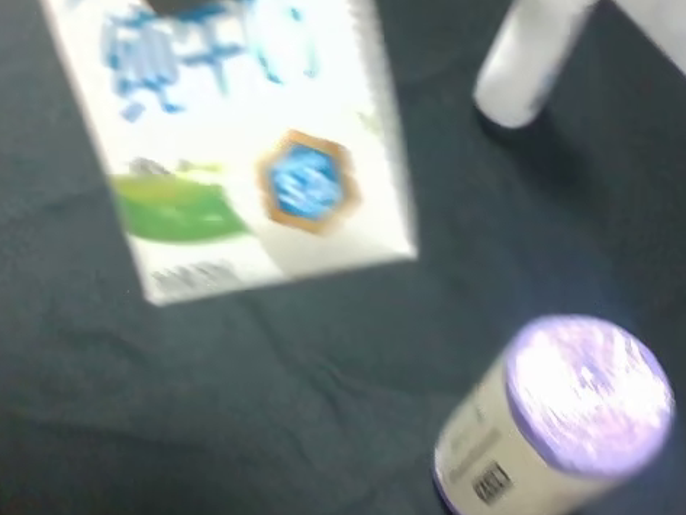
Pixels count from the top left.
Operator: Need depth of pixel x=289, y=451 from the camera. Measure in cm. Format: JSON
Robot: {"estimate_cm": 41.8}
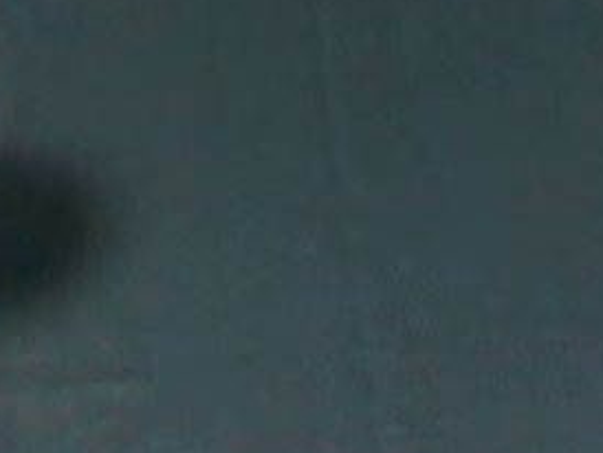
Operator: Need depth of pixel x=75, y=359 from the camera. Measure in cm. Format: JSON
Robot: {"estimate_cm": 43.5}
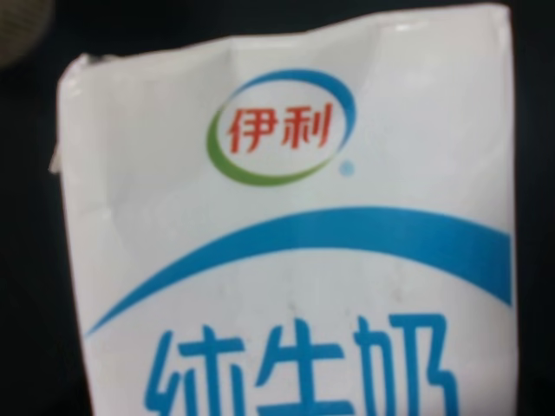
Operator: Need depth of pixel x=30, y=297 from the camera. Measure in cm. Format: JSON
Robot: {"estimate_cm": 23.7}
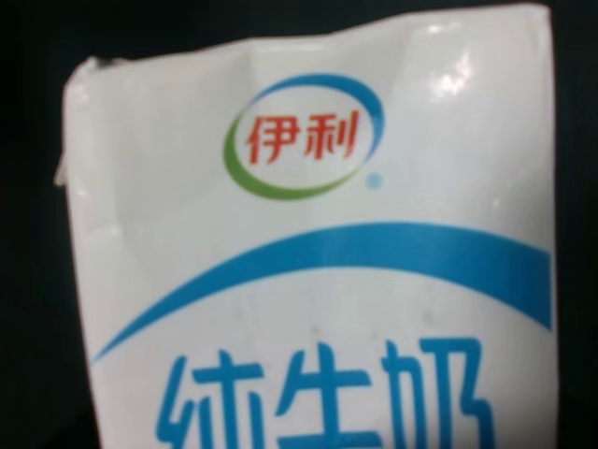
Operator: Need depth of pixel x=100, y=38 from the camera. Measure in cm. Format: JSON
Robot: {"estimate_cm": 13.4}
